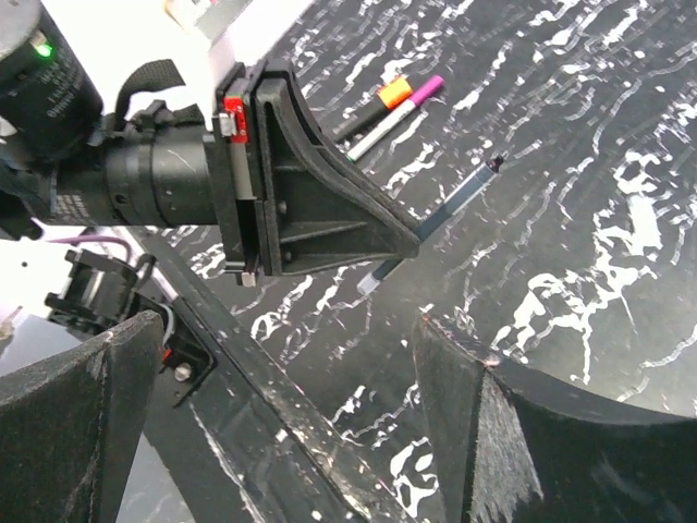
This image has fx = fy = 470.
nearer to lens (pixel [553, 279] / pixel [206, 418])	pixel [553, 279]
nearer to lens (pixel [359, 313] / pixel [3, 174])	pixel [3, 174]
nearer to lens (pixel [182, 210] / pixel [643, 184])	pixel [182, 210]
real distance pixel [3, 174] to pixel [643, 184] (cm)	44.5
